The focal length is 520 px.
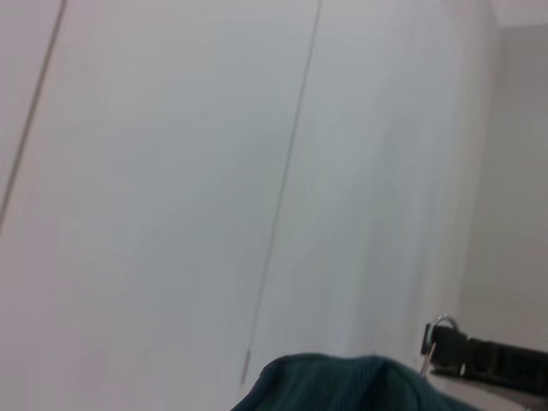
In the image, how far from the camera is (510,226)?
154.0 centimetres

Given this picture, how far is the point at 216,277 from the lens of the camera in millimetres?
622

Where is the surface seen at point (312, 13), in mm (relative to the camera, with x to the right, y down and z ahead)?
(61, -275, 742)

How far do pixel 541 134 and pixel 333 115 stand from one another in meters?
1.014

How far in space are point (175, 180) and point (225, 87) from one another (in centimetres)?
13.2

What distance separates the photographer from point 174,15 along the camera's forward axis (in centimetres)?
52.9

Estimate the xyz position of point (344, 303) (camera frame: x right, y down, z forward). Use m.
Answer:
(0.135, 0.170, 0.925)

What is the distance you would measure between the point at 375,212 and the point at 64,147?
2.204 feet

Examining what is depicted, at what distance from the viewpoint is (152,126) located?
0.519 m

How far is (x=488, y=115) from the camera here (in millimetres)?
1631

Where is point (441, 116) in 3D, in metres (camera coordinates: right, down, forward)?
(0.414, -0.218, 1.256)

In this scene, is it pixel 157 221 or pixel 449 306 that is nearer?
pixel 157 221

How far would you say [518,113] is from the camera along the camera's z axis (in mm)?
1594

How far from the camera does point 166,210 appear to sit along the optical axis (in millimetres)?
544

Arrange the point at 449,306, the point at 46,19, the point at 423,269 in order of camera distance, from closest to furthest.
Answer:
1. the point at 46,19
2. the point at 423,269
3. the point at 449,306

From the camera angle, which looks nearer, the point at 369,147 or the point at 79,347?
the point at 79,347

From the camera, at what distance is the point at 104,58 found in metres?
0.466

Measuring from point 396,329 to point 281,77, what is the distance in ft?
2.269

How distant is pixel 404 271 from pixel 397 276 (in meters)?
0.041

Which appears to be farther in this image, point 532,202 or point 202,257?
point 532,202

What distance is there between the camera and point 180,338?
0.581 meters

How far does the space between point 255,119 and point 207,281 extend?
21.0cm

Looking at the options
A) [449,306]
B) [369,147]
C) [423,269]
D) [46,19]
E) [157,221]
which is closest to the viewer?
[46,19]
